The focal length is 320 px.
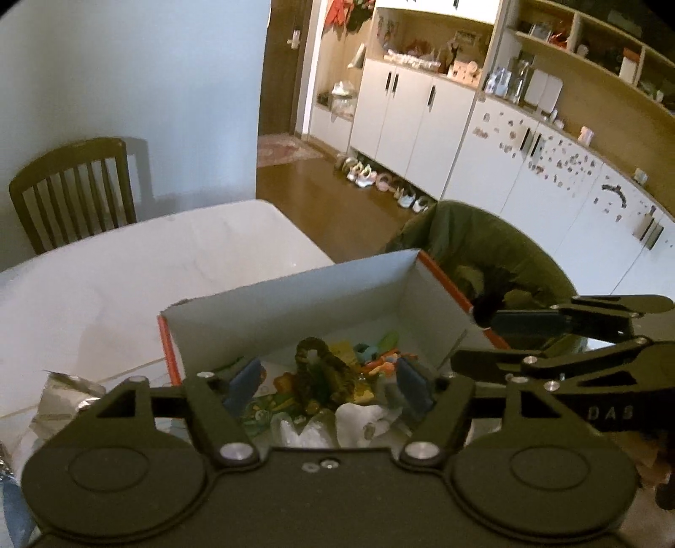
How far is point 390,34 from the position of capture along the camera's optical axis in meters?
1.81

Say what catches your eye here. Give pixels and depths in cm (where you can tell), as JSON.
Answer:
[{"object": "brown leopard-print scrunchie", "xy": [321, 371], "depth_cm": 29.2}, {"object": "white table", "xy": [127, 270], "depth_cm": 38.8}, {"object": "crumpled silver wrapper", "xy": [63, 396]}, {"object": "open box", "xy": [295, 304], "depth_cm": 30.4}]

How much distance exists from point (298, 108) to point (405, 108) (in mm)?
1267

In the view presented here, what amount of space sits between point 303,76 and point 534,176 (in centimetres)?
219.3

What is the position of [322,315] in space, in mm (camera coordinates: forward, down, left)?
(338, 30, 11)

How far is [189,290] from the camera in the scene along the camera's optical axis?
1.267 ft

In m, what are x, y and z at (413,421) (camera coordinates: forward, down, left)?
(0.283, 0.131, -0.079)

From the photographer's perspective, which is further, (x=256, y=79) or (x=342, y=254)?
(x=342, y=254)

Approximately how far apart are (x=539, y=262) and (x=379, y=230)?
56.81 inches

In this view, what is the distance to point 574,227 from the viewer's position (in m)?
1.23

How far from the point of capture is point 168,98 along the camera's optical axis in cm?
83.7

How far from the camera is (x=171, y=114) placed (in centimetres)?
88.9

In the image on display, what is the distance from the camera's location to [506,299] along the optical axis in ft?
1.90

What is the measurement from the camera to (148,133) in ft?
2.88

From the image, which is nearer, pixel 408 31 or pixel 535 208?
pixel 535 208

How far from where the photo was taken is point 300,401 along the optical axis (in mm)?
277

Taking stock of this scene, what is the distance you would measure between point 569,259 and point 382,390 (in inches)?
62.74

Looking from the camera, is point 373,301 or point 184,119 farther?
point 184,119
